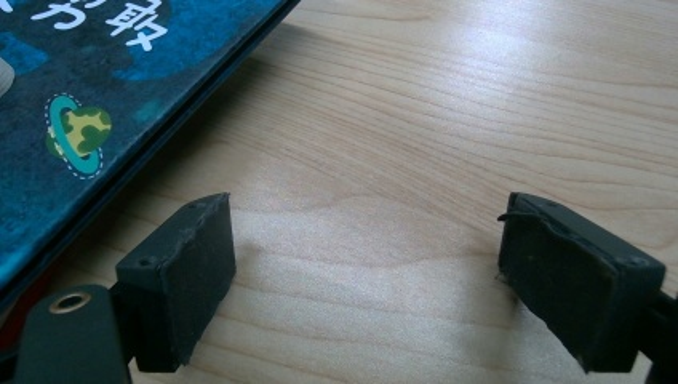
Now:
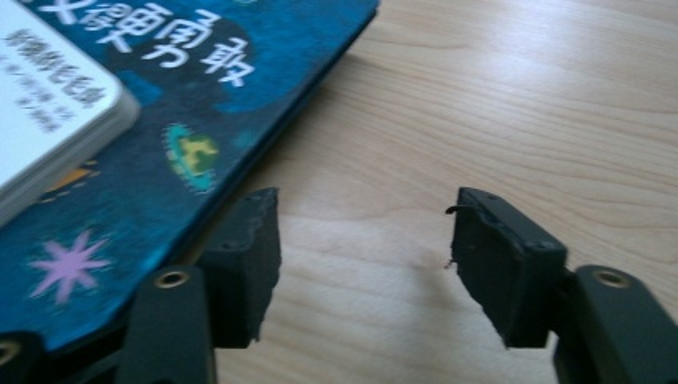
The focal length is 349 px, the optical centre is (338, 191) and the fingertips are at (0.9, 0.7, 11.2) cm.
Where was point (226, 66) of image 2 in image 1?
[134, 28]
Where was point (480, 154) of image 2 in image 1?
[444, 132]
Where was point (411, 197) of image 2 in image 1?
[365, 182]
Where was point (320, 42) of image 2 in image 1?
[251, 1]
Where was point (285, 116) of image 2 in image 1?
[205, 85]
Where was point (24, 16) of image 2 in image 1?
out of view
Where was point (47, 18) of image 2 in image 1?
out of view
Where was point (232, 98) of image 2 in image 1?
[138, 64]
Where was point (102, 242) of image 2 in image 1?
out of view
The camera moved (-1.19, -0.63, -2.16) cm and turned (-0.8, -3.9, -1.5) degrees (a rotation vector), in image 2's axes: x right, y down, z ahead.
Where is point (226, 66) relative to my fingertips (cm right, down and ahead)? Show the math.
Same point in image 1: (134, 28)
Lens distortion: small
Corrected for the turn = (134, 28) rotated by (0.8, 3.9, 1.5) degrees = (168, 23)
Parallax in x = 168 - 226 = -58 px
Pixels from centre = 168 - 338 = -170 px
Depth = (focal length * move right - pixels from centre * move ahead) / parallax = (349 * (-1.19) - (-170) * (-2.16)) / (-58) = (-415.31 - 367.2) / (-58) = -782.51 / (-58) = 13.5 cm
Right of the camera = (x - centre x) * depth / focal length = (226 - 338) * 13.5 / 349 = -4.3 cm
Down from the camera = (y - centre y) * depth / focal length = (66 - 191) * 13.5 / 349 = -4.8 cm
Offset = (right, down, depth) - fingertips = (-4.3, -4.8, 13.5) - (0.9, 0.7, 11.2) = (-5.2, -5.5, 2.3) cm
Is that point where the fingertips would close? no
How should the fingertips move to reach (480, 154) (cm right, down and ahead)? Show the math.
Same point in image 1: (444, 132)
Lens distortion: small
Corrected for the turn = (444, 132) rotated by (0.8, 3.9, 1.5) degrees = (472, 129)
Parallax in y = 129 - 154 = -25 px
Pixels from centre = 129 - 191 = -62 px
Depth = (focal length * move down - pixels from centre * move ahead) / parallax = (349 * (-0.63) - (-62) * (-2.16)) / (-25) = (-219.87 - 133.92) / (-25) = -353.79 / (-25) = 14.2 cm
Right of the camera = (x - centre x) * depth / focal length = (480 - 338) * 14.2 / 349 = 5.8 cm
Down from the camera = (y - centre y) * depth / focal length = (154 - 191) * 14.2 / 349 = -1.5 cm
Offset = (right, down, depth) - fingertips = (5.8, -1.5, 14.2) - (0.9, 0.7, 11.2) = (4.9, -2.2, 3.0) cm
Is that point where the fingertips would close? no
